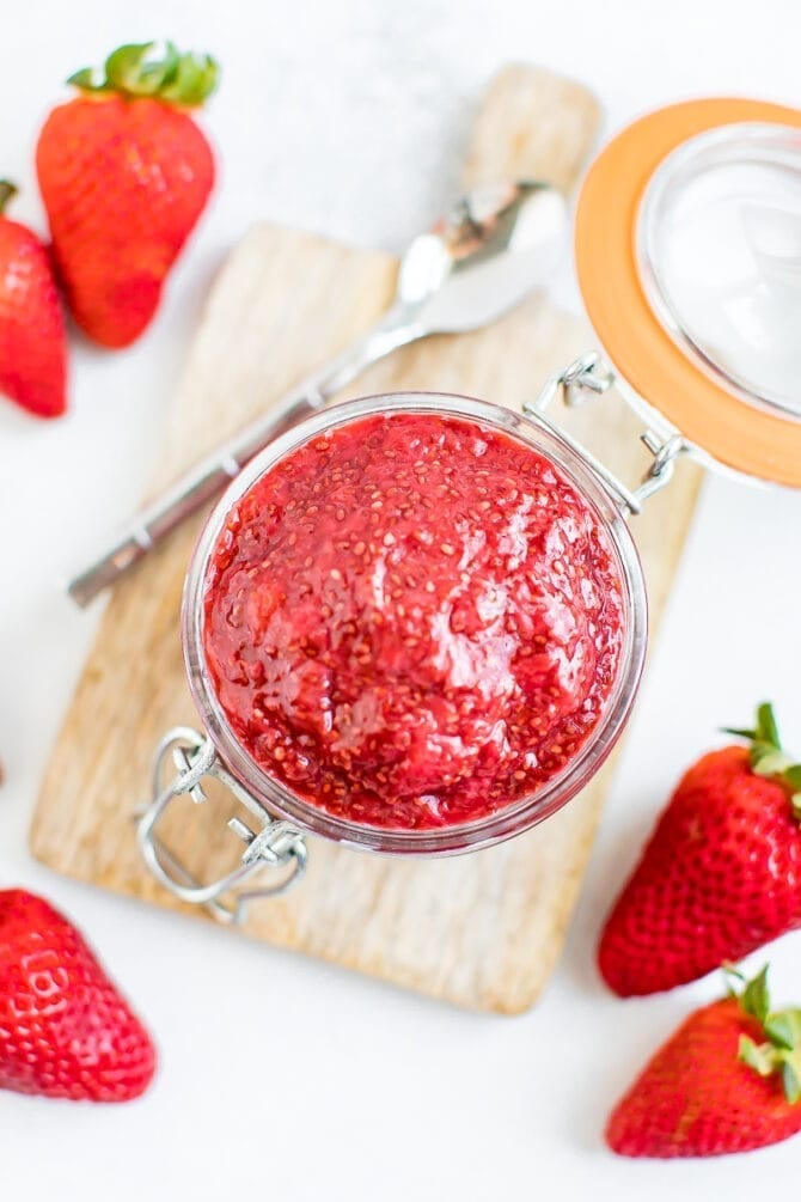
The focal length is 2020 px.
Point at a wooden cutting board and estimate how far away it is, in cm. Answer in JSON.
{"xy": [140, 629], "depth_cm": 45.2}
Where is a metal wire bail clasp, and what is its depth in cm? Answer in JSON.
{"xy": [255, 842], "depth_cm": 38.7}
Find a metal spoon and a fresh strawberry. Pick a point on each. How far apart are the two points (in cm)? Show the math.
Metal spoon: at (420, 309), depth ≈ 45.4 cm
Fresh strawberry: at (124, 184), depth ≈ 44.2 cm
Gap across the image ≈ 6.9 cm
Depth gap = 45.4 − 44.2 = 1.2 cm
Total distance = √(gap across the image² + depth gap²) = √(6.9² + 1.2²) = 7.0 cm
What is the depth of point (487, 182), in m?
0.466
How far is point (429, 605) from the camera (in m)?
0.359
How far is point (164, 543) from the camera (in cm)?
45.3
